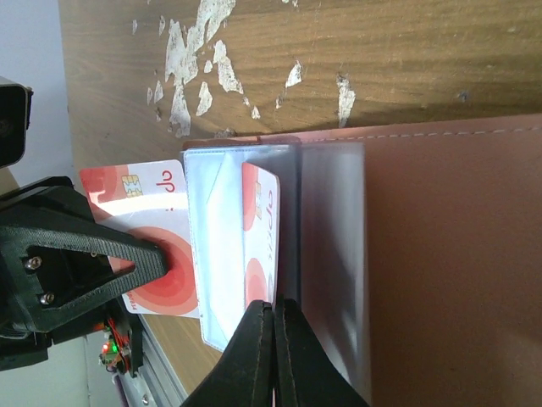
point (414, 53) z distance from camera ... 7.8 centimetres
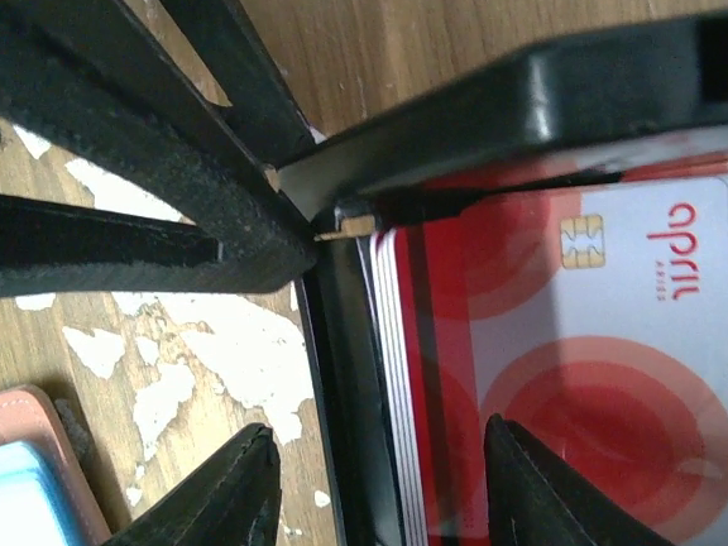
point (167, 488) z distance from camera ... 14.3 centimetres
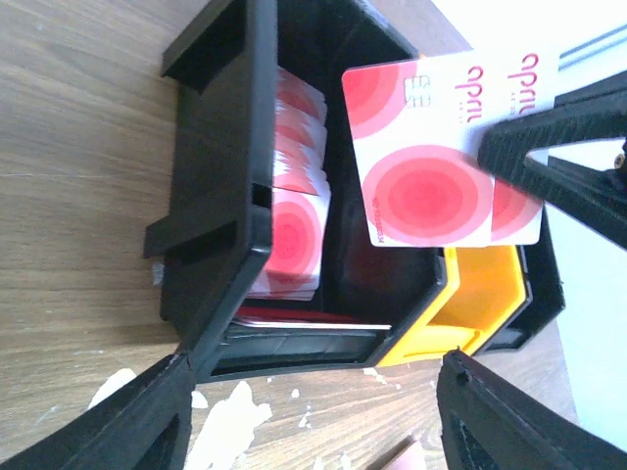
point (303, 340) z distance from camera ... 15.8 centimetres
